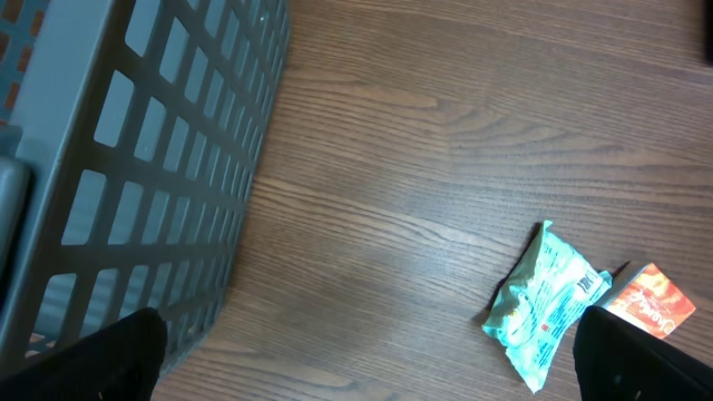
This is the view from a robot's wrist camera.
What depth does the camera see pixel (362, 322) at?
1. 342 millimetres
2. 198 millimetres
1. 342 millimetres
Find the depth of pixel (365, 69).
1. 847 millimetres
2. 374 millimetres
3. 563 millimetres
2. 374 millimetres
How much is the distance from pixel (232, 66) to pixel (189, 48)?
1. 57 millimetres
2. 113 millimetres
1. 57 millimetres
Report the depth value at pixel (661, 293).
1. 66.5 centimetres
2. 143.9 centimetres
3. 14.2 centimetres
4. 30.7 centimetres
4. 30.7 centimetres
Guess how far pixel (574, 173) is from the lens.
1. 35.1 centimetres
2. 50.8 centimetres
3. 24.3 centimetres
1. 35.1 centimetres
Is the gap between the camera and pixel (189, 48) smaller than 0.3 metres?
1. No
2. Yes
2. Yes
